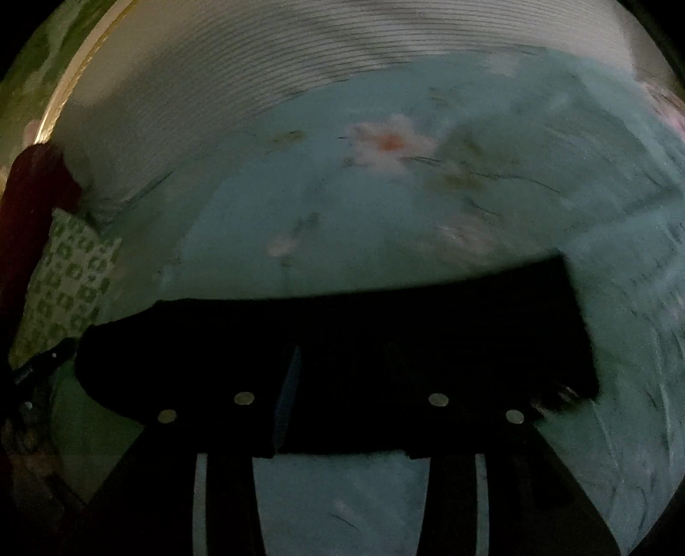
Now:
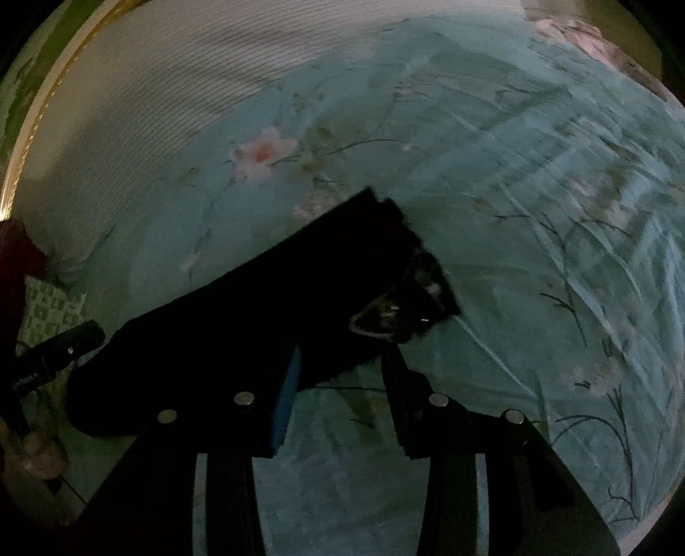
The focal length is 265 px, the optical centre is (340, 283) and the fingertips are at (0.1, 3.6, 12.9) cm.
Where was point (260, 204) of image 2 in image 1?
[390, 203]
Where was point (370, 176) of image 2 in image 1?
[532, 224]
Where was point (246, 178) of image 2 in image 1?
[369, 166]
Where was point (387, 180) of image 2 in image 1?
[552, 237]
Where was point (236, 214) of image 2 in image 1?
[356, 206]
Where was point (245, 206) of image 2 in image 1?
[369, 199]
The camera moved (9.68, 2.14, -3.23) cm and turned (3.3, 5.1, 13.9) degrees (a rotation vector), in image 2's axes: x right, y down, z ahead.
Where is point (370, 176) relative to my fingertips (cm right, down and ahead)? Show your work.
Match in image 1: (532, 224)
Lens distortion: too large to triangulate
Depth ≈ 21.4 cm
Right of the camera ≈ 2.6 cm
Down from the camera ≈ -9.2 cm
From the fingertips = (right, down, depth) − fingertips = (2.6, -9.2, 21.4) − (0.1, 3.6, 12.9) = (2.5, -12.8, 8.5) cm
Between the fingers? no
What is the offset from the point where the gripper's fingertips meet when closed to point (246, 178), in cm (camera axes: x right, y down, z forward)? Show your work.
Match in image 1: (369, 166)
Lens distortion: too large to triangulate
Depth ≈ 28.8 cm
Right of the camera ≈ -11.4 cm
Down from the camera ≈ -12.6 cm
From the fingertips = (right, down, depth) − fingertips = (-11.4, -12.6, 28.8) − (0.1, 3.6, 12.9) = (-11.5, -16.2, 15.9) cm
Between the fingers? no
